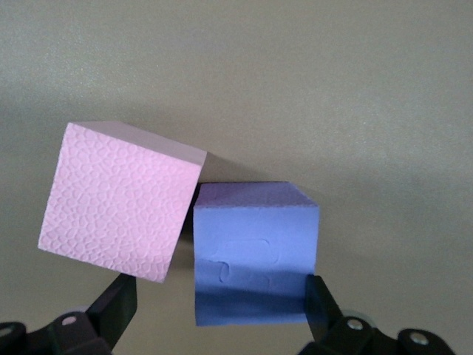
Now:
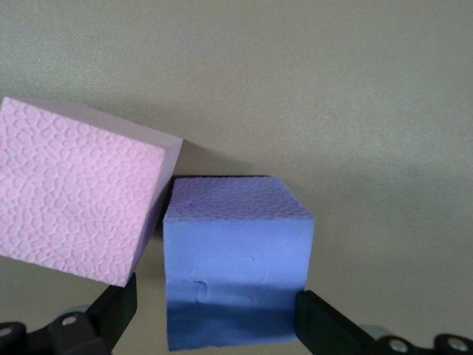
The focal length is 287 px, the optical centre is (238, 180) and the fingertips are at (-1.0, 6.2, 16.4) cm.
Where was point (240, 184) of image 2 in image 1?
[257, 187]
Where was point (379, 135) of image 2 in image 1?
[384, 148]
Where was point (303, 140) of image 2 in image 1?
[315, 153]
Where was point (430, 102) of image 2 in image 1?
[431, 118]
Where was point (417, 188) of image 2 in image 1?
[419, 195]
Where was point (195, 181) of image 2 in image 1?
[218, 185]
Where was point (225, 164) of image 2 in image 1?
[244, 173]
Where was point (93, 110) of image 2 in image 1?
[129, 127]
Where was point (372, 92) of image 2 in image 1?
[378, 109]
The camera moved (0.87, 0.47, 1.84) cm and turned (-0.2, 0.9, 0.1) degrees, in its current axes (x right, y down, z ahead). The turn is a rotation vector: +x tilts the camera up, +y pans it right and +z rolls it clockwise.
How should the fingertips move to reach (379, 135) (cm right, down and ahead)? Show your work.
In image 1: (384, 148)
Lens distortion: small
With the camera's turn undone = (384, 148) rotated by (0.2, -0.9, -0.1) degrees = (378, 147)
Shift in y = 147 - 135 = 12 px
Pixels from centre = 147 - 180 = -33 px
Depth = (focal length * move down - pixels from centre * move ahead) / shift = (287 * 0.47 - (-33) * 1.84) / 12 = (134.89 - (-60.72)) / 12 = 195.61 / 12 = 16.3 cm
Right of the camera = (x - centre x) * depth / focal length = (379 - 238) * 16.3 / 287 = 8.0 cm
Down from the camera = (y - centre y) * depth / focal length = (135 - 180) * 16.3 / 287 = -2.6 cm
Offset = (right, down, depth) - fingertips = (8.0, -2.6, 16.3) - (-1.0, 6.2, 16.4) = (9.0, -8.8, -0.1) cm
Between the fingers? no
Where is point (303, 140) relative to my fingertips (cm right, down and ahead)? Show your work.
In image 1: (315, 153)
Lens distortion: small, but the parallax is too slight for a reliable depth
Depth by eye: about 16.9 cm
Right of the camera = (x - centre x) * depth / focal length = (303 - 238) * 16.9 / 287 = 3.8 cm
Down from the camera = (y - centre y) * depth / focal length = (140 - 180) * 16.9 / 287 = -2.4 cm
Offset = (right, down, depth) - fingertips = (3.8, -2.4, 16.9) - (-1.0, 6.2, 16.4) = (4.8, -8.6, 0.5) cm
Between the fingers? no
